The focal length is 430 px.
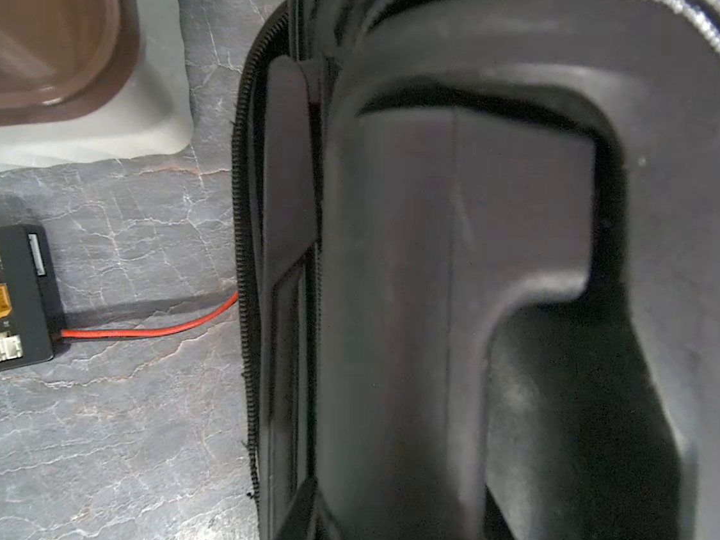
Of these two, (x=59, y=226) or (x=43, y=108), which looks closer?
(x=43, y=108)

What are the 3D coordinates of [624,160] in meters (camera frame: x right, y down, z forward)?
(0.040, -0.016, 0.063)

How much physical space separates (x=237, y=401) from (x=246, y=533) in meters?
0.079

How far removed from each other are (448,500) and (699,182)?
0.060 m

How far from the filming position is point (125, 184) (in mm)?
248

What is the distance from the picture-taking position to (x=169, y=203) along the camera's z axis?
0.253m

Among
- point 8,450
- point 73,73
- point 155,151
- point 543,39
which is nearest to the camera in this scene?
point 543,39

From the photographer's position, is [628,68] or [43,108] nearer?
[628,68]

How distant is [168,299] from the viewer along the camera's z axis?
25.6 centimetres

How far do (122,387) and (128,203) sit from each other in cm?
9.8

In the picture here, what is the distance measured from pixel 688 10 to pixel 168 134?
0.654 ft

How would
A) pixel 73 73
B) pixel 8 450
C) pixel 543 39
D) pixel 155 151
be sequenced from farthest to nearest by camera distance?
pixel 8 450 > pixel 155 151 > pixel 73 73 > pixel 543 39

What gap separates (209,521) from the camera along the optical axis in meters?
0.269

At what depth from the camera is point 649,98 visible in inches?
2.38

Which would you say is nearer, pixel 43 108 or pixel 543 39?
pixel 543 39

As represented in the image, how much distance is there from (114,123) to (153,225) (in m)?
0.112

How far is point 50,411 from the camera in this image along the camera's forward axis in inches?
9.84

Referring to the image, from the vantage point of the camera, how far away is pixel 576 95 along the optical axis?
0.060 m

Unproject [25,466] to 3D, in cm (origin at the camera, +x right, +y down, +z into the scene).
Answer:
(-18.3, 10.1, 25.0)

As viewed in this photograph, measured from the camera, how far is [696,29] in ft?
0.198

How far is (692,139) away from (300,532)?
0.293 feet

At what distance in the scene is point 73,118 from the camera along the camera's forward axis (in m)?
0.125

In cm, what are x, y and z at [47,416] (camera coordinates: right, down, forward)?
(-17.2, 7.6, 25.0)
